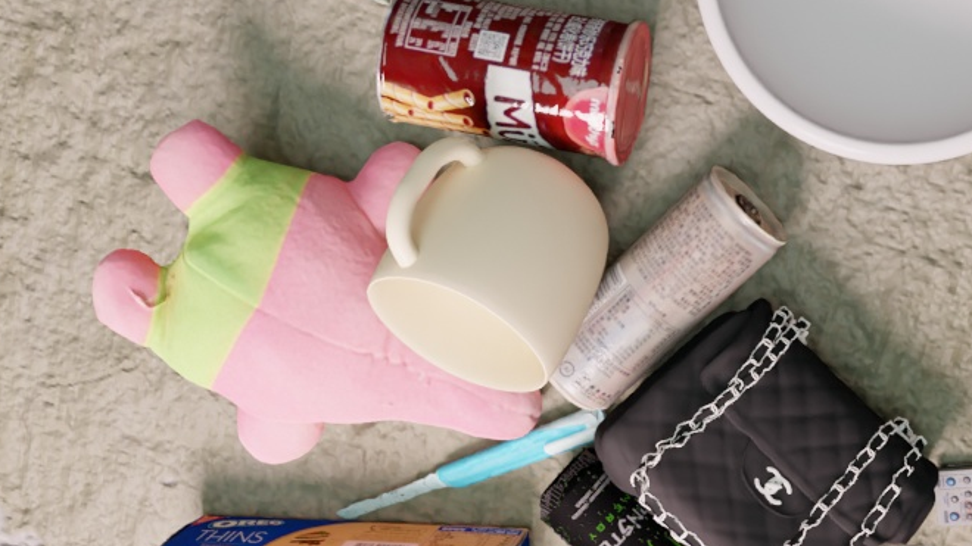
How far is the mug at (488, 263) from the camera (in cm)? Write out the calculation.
Endpoints: (535, 151), (446, 373)
Physical size ≈ 11.6 cm
Size in pixels = √((535 − 446)² + (373 − 151)²) = 239 px
Focal length ≈ 1350 px
Distance = focal length × physical size / size in pixels = 1350 × 11.6 / 239 = 65.5 cm
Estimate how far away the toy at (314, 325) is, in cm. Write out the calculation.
Endpoints: (156, 148), (534, 423)
Physical size ≈ 24.6 cm
Size in pixels = √((534 − 156)² + (423 − 148)²) = 467 px
Distance = focal length × physical size / size in pixels = 1350 × 24.6 / 467 = 71.1 cm
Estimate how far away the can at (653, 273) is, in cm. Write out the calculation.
Endpoints: (556, 391), (758, 196)
Physical size ≈ 14.3 cm
Size in pixels = √((758 − 556)² + (391 − 196)²) = 281 px
Distance = focal length × physical size / size in pixels = 1350 × 14.3 / 281 = 68.7 cm
